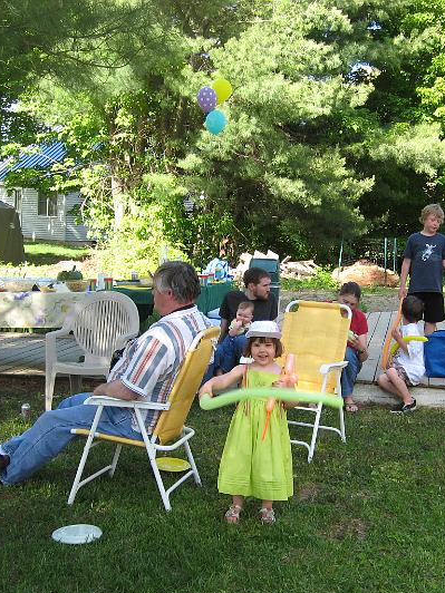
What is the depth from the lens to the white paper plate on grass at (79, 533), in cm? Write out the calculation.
Edges: (51, 534), (102, 534)
Real span across the view ≈ 23.8 cm
Apparent span = 102 − 51 = 51 px
Focal length ≈ 800 px
Depth = focal length × real span / apparent span = 800 × 23.8 / 51 = 373.3 cm
